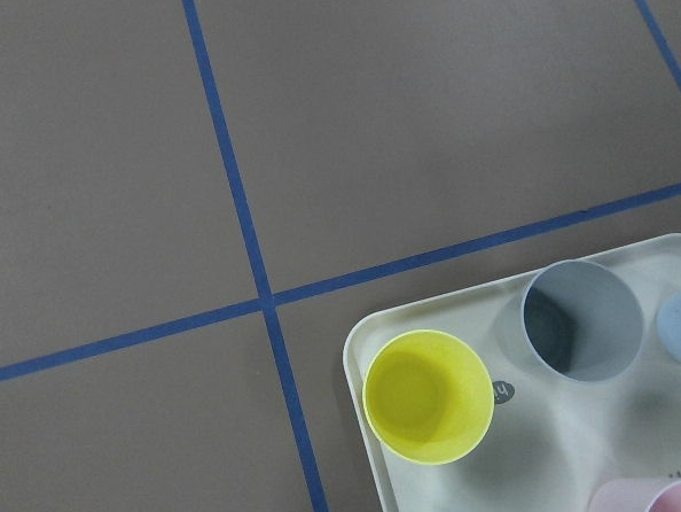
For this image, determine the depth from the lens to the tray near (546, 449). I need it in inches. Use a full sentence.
From where the picture was taken, the tray near (546, 449) is about 15.0in away.
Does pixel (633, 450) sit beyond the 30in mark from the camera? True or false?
False.
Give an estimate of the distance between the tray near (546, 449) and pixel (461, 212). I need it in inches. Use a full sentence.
Taking depth into account, the tray near (546, 449) and pixel (461, 212) are 7.4in apart.
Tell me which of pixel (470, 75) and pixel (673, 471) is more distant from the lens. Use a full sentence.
Ranking pixel (470, 75) and pixel (673, 471) by depth, the farther comes out as pixel (470, 75).
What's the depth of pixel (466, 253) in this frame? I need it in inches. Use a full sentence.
Measured from the camera, pixel (466, 253) is 16.6in away.
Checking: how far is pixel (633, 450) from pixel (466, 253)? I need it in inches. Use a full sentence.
The real-world distance between pixel (633, 450) and pixel (466, 253) is approximately 7.3in.
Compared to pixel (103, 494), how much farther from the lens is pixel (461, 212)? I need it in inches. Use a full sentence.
Along the optical axis, pixel (461, 212) is offset behind pixel (103, 494) by 2.5in.
